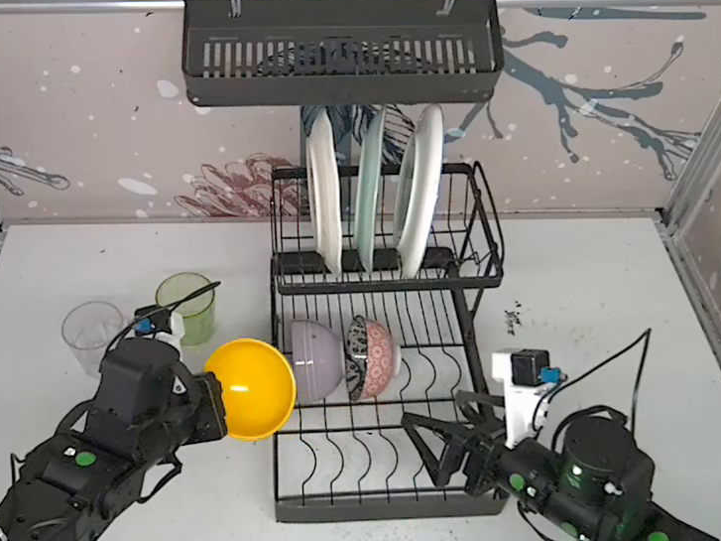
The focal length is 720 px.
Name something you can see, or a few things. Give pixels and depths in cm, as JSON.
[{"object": "white plate blue rim", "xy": [420, 199], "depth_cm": 77.0}, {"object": "white plate", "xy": [321, 172], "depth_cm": 78.1}, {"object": "pale green plate", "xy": [370, 169], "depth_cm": 77.7}]
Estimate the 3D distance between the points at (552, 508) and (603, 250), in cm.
66.1
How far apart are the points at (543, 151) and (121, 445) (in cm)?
87.1
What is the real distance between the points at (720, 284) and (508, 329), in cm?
37.6
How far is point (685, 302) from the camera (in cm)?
112.7
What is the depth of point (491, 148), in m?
1.173
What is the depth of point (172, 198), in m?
1.247
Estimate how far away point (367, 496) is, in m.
0.909
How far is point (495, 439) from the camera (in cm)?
67.3
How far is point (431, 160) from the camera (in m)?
0.754
